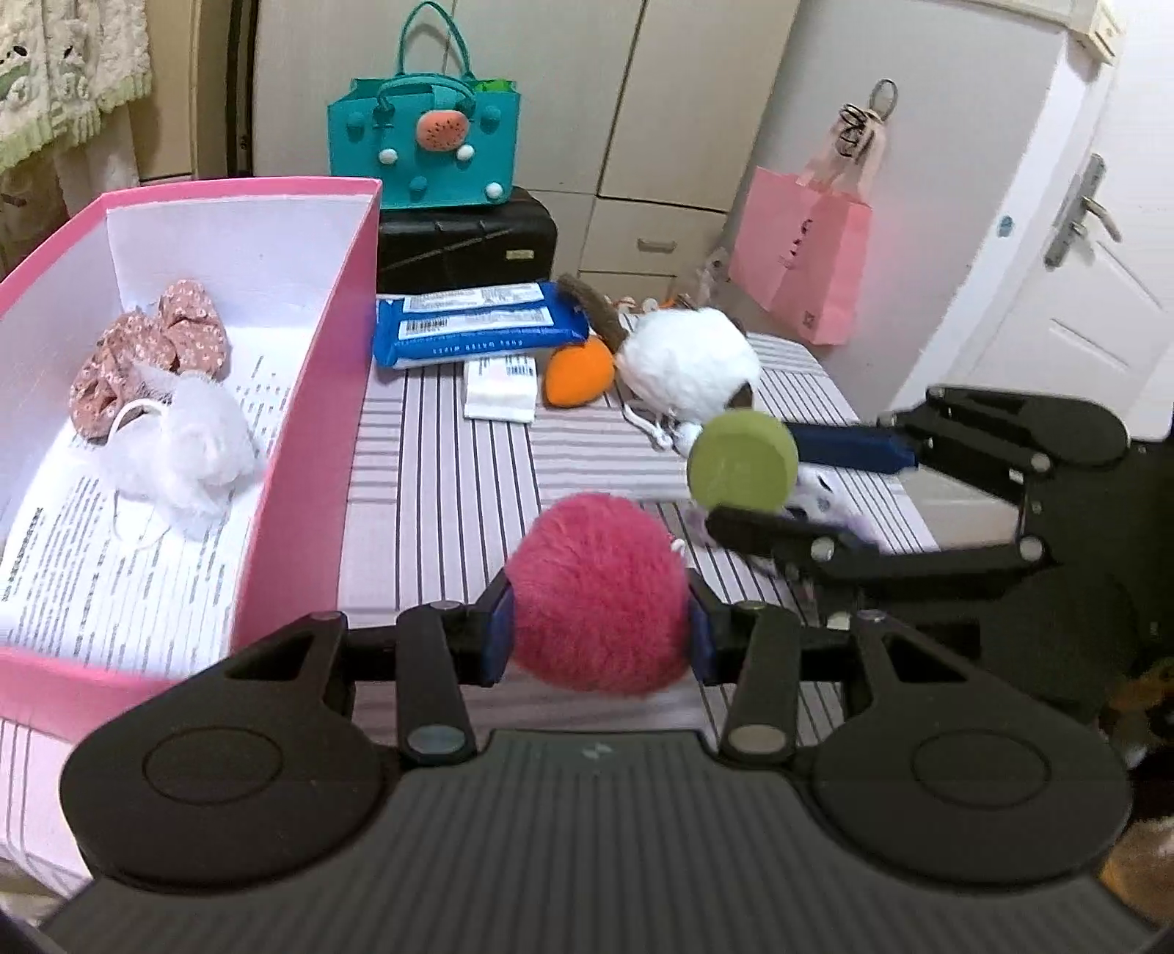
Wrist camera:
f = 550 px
<question>Image-space vertical direction needed to move the pink box at [283, 253] onto the fluffy red pom-pom: up or down?</question>
<answer>Down.</answer>
<question>Would a 100 mm gap between the fingers be wide enough for the fluffy red pom-pom? Write 1 for yes and 0 for no.</question>
<answer>1</answer>
<question>Is the orange sponge egg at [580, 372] narrow enough relative to a 83 mm gripper opening? Write 1 for yes and 0 for no.</question>
<answer>1</answer>
<question>Determine if the pink box at [283, 253] sits right or left of the white fluffy plush in the picture.</question>
<answer>Left.</answer>
<question>in terms of distance from the camera, is the fluffy red pom-pom farther or closer than the white fluffy plush?</question>
<answer>Closer.</answer>
<question>Can you tell me if the orange sponge egg is right or left of the pink box at [283, 253] in this shot?</question>
<answer>Right.</answer>
